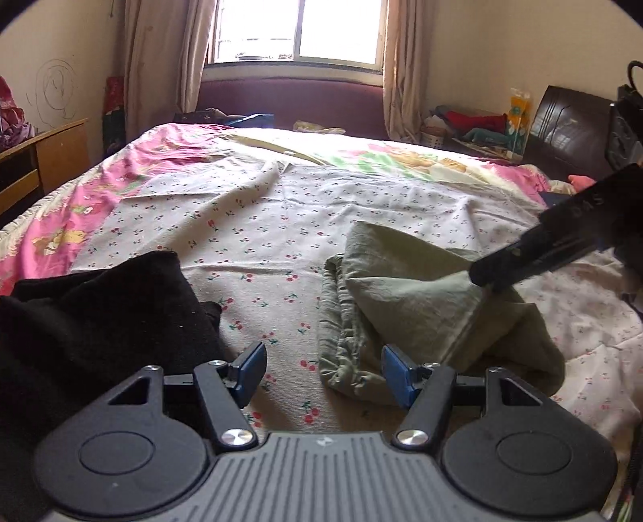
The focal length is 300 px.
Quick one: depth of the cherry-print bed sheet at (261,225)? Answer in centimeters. about 40.0 cm
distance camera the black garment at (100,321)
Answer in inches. about 6.4 in
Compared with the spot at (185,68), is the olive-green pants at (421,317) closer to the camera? yes
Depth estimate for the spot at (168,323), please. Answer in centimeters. about 17.9 cm
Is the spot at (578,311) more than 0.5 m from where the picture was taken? no
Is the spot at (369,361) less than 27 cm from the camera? yes
